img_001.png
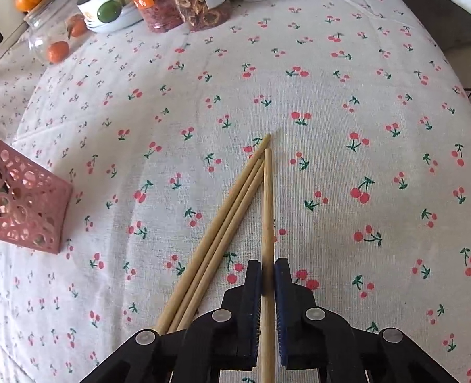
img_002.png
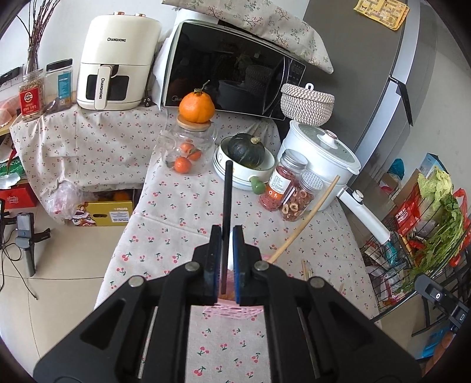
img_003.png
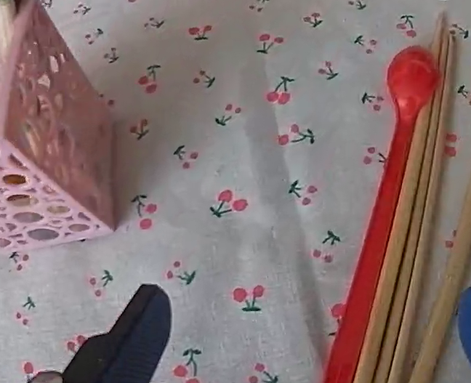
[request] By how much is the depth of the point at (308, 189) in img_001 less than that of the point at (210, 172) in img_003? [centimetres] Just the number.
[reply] 6.8
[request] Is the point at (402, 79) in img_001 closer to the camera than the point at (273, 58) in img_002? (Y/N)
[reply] Y
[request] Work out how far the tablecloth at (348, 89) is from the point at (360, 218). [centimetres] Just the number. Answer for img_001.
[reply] 9.9
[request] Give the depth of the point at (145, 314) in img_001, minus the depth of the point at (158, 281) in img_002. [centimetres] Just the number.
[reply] 7.2
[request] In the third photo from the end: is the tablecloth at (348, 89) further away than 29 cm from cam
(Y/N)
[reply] N
